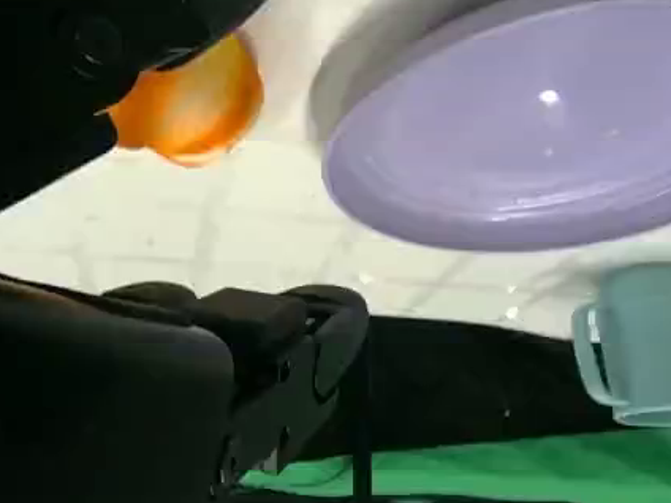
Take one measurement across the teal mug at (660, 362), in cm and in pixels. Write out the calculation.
Physical size ≈ 11.1 cm
Edges: (651, 263), (667, 427)
Size in the image = √((667 − 651)² + (427 − 263)²) = 165 px
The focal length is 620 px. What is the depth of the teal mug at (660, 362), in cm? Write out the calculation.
Distance from the camera = focal length × physical size ÷ size in the image = 620 × 11.1 ÷ 165 = 41.7 cm
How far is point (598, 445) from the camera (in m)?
0.88
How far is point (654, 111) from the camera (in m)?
0.26
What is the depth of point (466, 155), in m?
0.30
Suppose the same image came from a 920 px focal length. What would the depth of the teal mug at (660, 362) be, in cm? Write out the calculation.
Distance from the camera = focal length × physical size ÷ size in the image = 920 × 11.1 ÷ 165 = 61.9 cm
